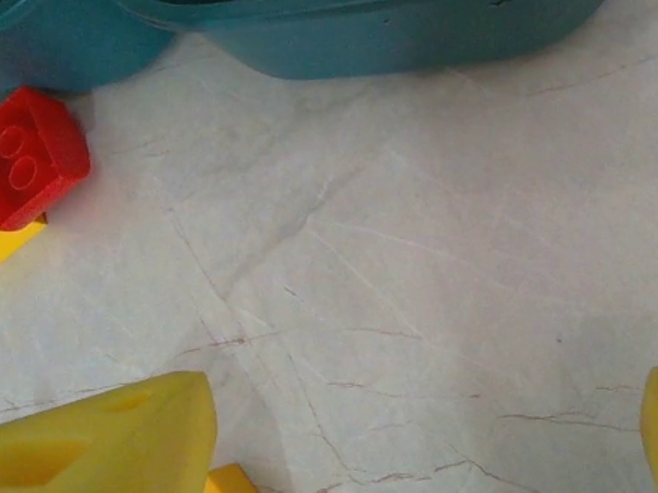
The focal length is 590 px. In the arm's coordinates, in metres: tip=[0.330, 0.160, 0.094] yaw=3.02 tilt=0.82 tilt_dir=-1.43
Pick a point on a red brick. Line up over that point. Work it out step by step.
Red brick: pixel (27, 155)
Going straight down, the gripper lands at: (504, 388)
Error right in the picture ≈ -0.169 m
Error up in the picture ≈ 0.082 m
Picture right, in the arm's axes = (cos(yaw), sin(yaw)) = (cos(3.02), sin(3.02)) = (-0.993, 0.121)
Picture up, in the arm's axes = (-sin(yaw), cos(yaw)) = (-0.121, -0.993)
Move = error right × picture right + error up × picture up = -0.169 × (-0.993, 0.121) + 0.082 × (-0.121, -0.993) = (0.158, -0.102) m
Goal = tip + move = (0.330, 0.160) + (0.158, -0.102) = (0.488, 0.058) m
Distance to move = √(0.158² + (-0.102)²) = 0.188 m
Lined up before the move (within 0.02 m)? 0.188 ≥ 0.02, so no
